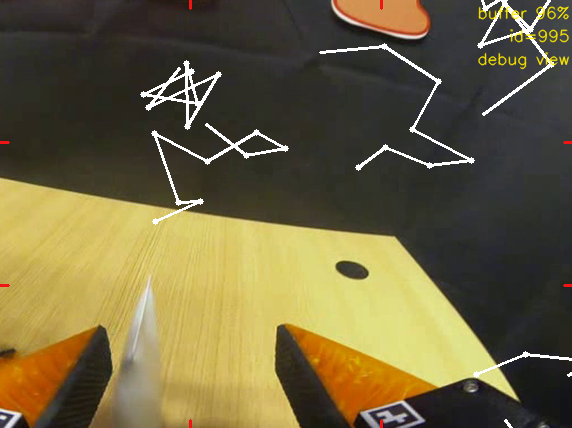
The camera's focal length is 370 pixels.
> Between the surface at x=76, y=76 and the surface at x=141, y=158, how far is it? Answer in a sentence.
My estimate is 18.0 cm.
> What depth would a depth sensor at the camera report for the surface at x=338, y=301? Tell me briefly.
About 46.1 cm.
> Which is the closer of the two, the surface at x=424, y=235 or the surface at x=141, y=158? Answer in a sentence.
That's the surface at x=141, y=158.
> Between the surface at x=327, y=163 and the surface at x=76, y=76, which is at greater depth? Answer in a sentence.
The surface at x=327, y=163 is further away.
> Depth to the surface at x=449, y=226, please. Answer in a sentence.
I'd say 67.5 cm.
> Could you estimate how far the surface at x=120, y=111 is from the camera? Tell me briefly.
47.1 cm or so.
